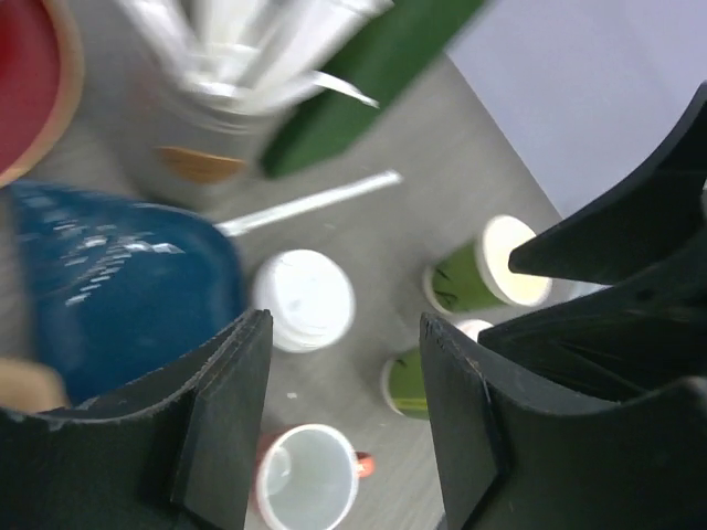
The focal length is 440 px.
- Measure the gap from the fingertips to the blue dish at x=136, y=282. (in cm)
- 23 centimetres.
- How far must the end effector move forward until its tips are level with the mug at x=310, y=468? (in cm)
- 1 centimetre.
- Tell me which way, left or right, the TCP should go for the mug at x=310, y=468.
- Left.
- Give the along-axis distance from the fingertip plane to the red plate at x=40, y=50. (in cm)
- 28 centimetres.
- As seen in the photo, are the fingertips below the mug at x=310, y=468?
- No.
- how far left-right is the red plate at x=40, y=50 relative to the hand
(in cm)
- Left by 25 centimetres.
